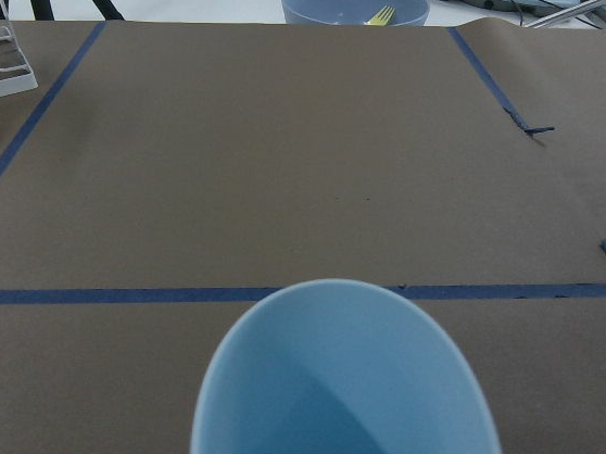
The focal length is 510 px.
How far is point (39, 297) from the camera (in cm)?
27.2
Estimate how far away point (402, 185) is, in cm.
35.5
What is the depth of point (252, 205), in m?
0.33
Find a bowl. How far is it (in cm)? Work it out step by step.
Pixel: (338, 0)
Edge pixels: (281, 0), (426, 2)
Size in the image = √((426 − 281)² + (2 − 0)²) = 145 px
Real size ≈ 19.7 cm
Depth = focal length × real size / size in the image = 510 × 19.7 / 145 = 69.3 cm
